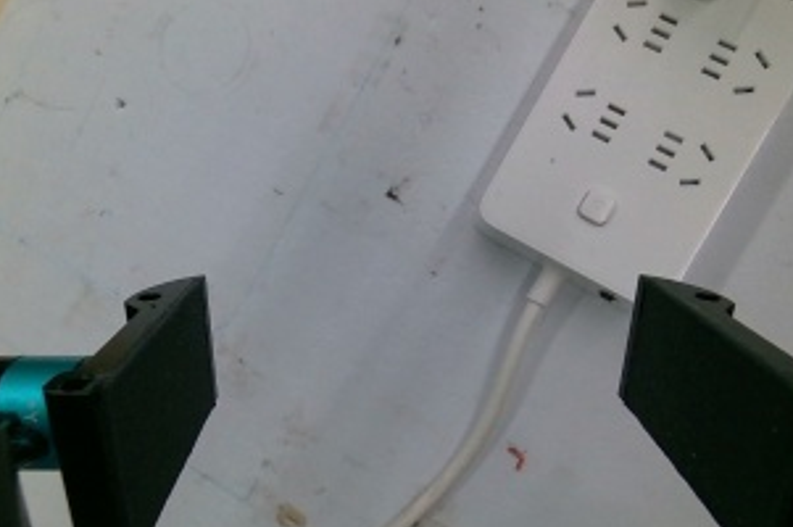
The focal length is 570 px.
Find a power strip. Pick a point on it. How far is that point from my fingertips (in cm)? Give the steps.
Where the fingertips would meet: at (417, 343), depth ≈ 11.4 cm
Power strip: at (681, 69), depth ≈ 23.1 cm
Ahead = object depth - fingertip depth = 23.1 - 11.4 = 11.7 cm
Right of the fingertips ≈ 11.7 cm
Down from the fingertips ≈ -10.3 cm
Distance = √(ahead² + right² + down²) = √(11.7² + 11.7² + (-10.3)²) = 19.5 cm
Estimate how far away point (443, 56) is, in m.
0.28
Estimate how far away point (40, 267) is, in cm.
30.6
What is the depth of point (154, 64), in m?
0.30
